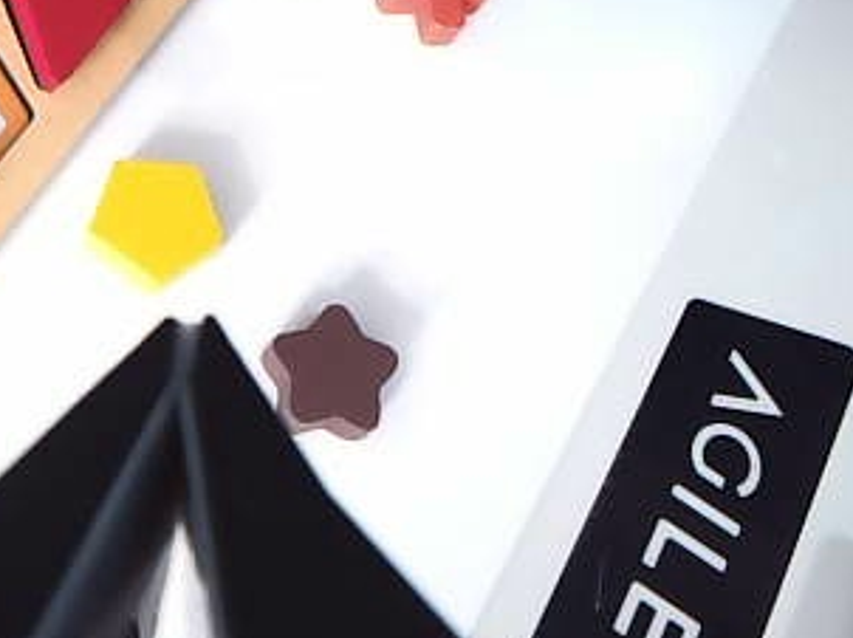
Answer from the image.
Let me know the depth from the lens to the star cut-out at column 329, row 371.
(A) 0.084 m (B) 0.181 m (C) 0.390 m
C

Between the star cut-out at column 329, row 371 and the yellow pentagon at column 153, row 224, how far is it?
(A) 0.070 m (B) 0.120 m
A

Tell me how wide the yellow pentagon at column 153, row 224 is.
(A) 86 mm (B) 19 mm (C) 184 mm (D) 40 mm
D

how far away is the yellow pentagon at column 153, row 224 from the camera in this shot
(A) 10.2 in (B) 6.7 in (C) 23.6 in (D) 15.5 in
D

